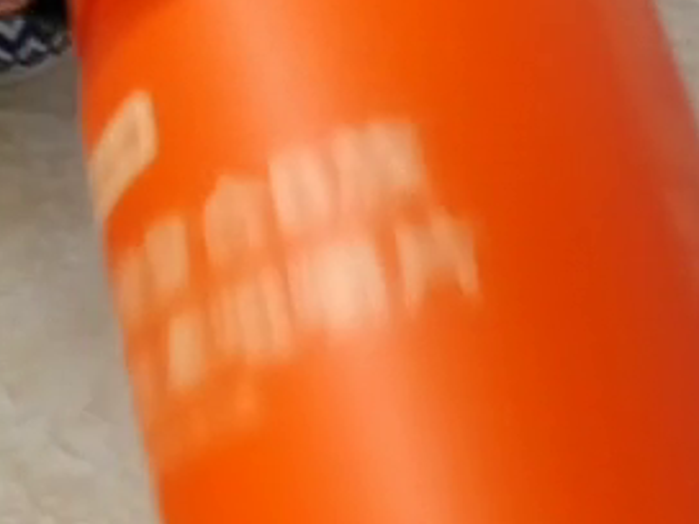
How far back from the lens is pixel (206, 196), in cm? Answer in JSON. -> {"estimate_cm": 9.2}
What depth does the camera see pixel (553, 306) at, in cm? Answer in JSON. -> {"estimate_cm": 8.3}
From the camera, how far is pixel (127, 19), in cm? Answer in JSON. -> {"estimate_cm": 10.1}
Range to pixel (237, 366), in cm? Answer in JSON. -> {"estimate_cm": 8.8}
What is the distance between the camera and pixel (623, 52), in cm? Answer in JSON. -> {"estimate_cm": 9.5}
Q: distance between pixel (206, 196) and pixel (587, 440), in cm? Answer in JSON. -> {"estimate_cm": 3.2}
